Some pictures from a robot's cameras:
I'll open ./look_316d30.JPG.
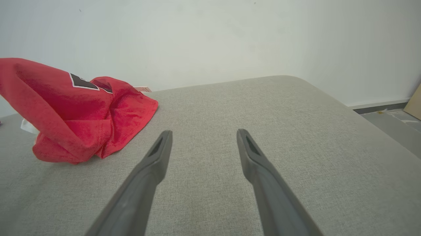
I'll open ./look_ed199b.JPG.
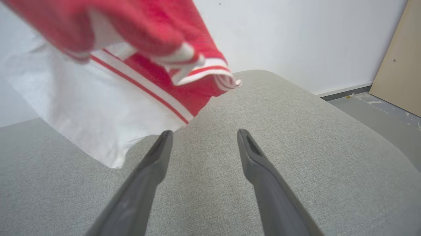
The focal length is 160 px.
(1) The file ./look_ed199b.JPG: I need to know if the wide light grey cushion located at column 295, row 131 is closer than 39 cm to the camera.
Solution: yes
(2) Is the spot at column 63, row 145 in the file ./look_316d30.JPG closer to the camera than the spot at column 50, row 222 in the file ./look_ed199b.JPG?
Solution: no
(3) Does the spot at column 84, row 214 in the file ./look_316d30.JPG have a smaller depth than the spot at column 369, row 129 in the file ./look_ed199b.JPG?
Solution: yes
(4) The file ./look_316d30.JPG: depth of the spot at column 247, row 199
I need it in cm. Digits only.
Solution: 19.9
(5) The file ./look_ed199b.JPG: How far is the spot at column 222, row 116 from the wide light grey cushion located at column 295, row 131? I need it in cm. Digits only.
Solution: 13.3
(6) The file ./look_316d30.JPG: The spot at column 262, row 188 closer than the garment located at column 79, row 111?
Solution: yes
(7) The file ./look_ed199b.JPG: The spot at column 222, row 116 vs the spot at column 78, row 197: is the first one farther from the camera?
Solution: yes
